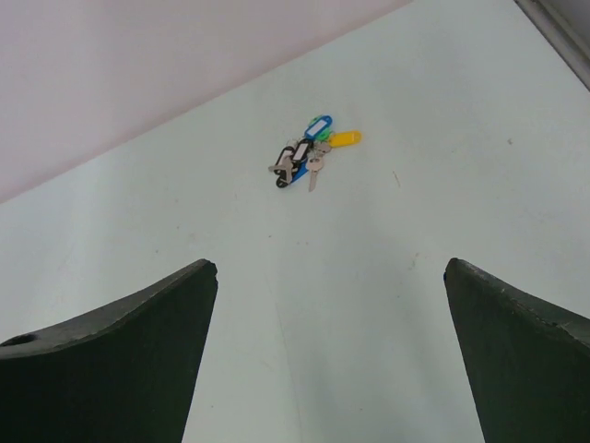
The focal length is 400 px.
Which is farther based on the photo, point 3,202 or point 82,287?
point 3,202

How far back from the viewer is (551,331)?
77 mm

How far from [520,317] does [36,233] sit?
34.16 inches

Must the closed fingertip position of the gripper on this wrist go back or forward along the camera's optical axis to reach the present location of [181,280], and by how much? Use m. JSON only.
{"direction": "back", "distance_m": 0.028}

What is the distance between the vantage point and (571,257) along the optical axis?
365 millimetres

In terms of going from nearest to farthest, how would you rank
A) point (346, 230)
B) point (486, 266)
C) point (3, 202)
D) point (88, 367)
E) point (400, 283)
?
point (88, 367), point (486, 266), point (400, 283), point (346, 230), point (3, 202)

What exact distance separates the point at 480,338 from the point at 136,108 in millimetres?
745

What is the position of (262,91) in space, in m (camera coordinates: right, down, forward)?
(-0.054, -0.219, 0.680)

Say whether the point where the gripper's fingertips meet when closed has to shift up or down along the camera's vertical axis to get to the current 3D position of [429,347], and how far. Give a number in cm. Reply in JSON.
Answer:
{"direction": "down", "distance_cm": 11.0}

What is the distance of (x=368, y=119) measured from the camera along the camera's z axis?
1.815ft

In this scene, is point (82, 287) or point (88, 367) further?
point (82, 287)

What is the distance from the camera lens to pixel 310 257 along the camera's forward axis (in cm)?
49.6

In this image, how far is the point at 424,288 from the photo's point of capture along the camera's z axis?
16.40 inches

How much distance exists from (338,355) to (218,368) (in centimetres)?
15.3

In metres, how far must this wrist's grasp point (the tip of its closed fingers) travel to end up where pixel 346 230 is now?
0.346

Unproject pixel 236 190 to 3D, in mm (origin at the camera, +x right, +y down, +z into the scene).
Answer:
(-86, -46, 603)

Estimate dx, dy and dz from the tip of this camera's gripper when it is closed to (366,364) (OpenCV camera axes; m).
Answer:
(0.062, 0.132, 0.260)

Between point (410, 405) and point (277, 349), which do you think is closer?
point (410, 405)

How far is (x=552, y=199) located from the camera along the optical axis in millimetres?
396

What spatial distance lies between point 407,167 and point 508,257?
0.165 meters

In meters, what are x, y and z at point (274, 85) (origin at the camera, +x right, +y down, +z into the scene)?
(-0.033, -0.229, 0.674)

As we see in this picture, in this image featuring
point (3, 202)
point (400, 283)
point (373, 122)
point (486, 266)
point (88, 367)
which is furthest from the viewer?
point (3, 202)

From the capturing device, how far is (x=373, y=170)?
512 mm

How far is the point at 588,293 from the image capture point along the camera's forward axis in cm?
34.5

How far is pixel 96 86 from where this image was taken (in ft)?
2.258

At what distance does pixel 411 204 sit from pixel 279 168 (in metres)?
0.203

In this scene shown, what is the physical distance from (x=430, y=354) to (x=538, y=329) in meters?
0.335
